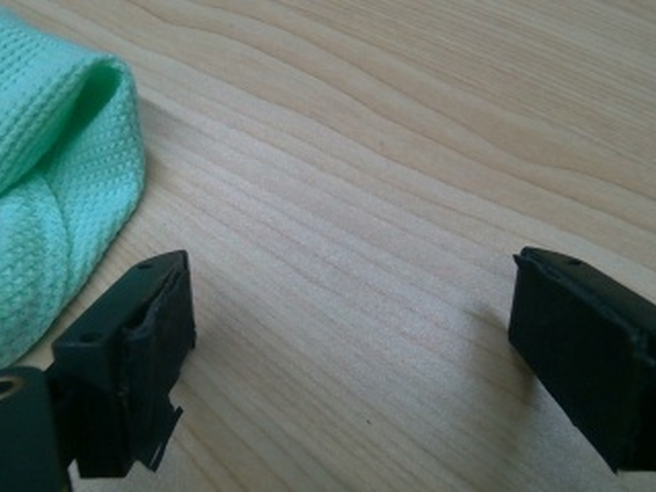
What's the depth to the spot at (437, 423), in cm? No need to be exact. 10
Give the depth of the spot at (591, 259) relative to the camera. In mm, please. 117
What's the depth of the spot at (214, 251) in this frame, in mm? 115
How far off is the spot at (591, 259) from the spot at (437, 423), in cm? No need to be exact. 6
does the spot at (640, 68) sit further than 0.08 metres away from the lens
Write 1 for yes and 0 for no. 1
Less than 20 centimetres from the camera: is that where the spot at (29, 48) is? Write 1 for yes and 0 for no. 1
